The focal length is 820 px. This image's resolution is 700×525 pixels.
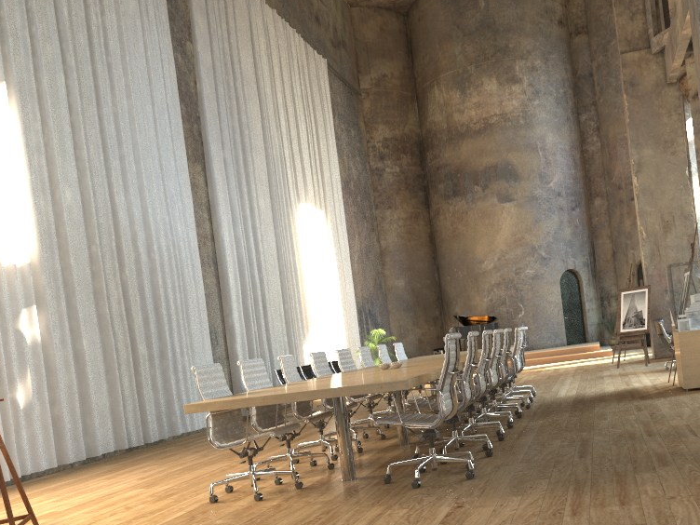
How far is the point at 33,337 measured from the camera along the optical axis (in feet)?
30.8

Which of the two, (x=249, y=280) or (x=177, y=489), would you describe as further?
(x=249, y=280)

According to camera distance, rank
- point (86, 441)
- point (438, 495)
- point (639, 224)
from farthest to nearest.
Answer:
point (639, 224), point (86, 441), point (438, 495)

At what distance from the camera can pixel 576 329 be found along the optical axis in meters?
24.6

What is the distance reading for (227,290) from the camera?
47.6 feet

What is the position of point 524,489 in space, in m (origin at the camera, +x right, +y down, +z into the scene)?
(1.08, 1.40, 4.89)

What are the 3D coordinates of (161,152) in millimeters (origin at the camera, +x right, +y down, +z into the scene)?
(-2858, -1645, 12994)

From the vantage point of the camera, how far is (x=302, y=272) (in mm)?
18267

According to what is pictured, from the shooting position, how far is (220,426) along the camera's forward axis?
605cm

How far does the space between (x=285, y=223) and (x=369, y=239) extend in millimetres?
7316

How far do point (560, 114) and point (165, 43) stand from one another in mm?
14807

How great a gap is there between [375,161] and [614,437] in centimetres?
2024

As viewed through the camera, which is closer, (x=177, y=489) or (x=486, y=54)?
(x=177, y=489)

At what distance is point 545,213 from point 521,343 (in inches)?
558

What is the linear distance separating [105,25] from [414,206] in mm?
15524

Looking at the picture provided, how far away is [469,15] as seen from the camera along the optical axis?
25.3 metres

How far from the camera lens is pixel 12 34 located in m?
10.1

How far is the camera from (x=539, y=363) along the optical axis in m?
21.5

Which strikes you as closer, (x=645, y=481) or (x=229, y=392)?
(x=645, y=481)

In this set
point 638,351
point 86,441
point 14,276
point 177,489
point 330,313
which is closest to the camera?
point 177,489

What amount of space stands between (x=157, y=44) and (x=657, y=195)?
1034cm

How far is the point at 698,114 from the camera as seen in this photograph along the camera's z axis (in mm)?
18083

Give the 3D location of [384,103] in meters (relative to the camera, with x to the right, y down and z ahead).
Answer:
(1.12, -4.92, 26.59)
